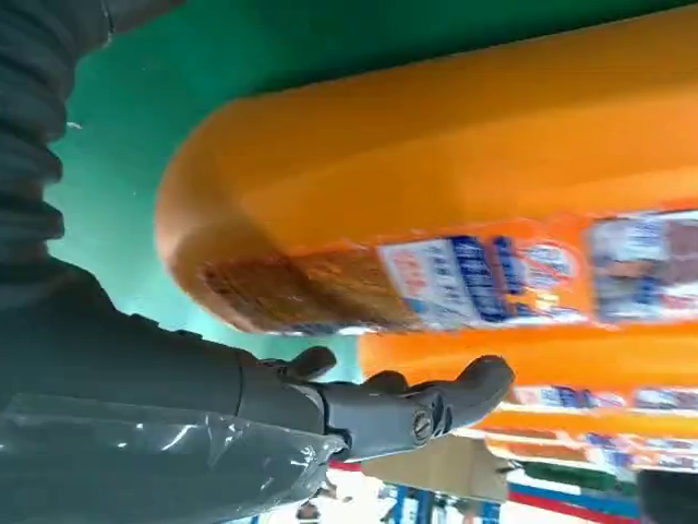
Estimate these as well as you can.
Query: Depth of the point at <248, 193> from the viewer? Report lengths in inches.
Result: 5.0
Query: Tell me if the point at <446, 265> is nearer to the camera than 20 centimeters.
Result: yes
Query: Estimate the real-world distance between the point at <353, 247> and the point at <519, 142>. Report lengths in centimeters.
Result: 4.7
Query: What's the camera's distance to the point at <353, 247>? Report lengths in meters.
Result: 0.121
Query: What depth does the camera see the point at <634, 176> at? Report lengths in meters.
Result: 0.090
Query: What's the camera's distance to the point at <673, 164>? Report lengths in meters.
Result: 0.087
